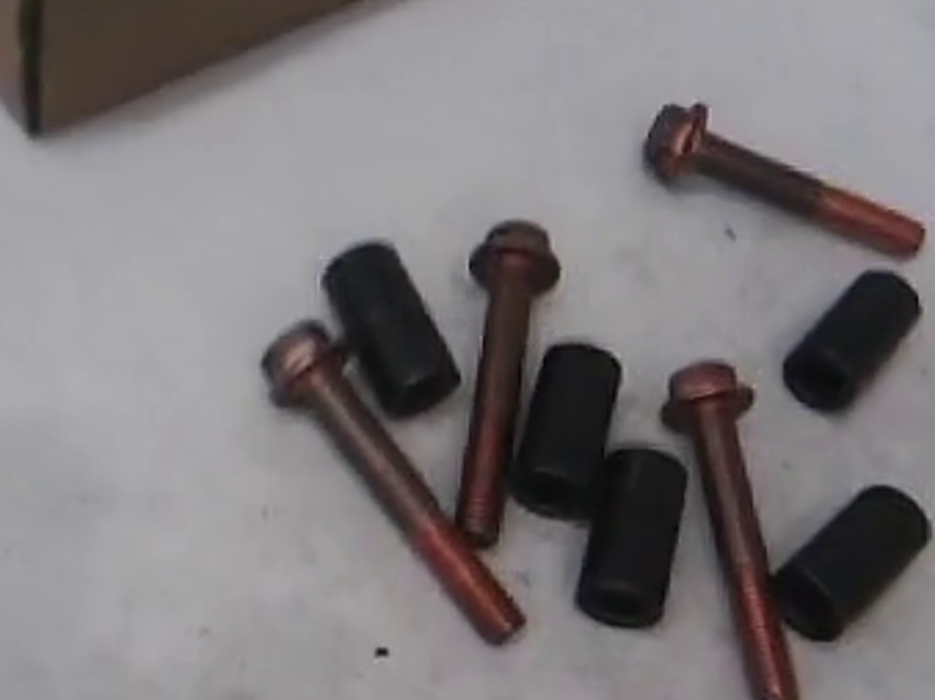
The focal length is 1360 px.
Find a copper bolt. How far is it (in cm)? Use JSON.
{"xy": [304, 362], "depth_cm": 25.4}
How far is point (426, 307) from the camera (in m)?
0.271
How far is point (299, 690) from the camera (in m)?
0.241
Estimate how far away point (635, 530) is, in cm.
25.7
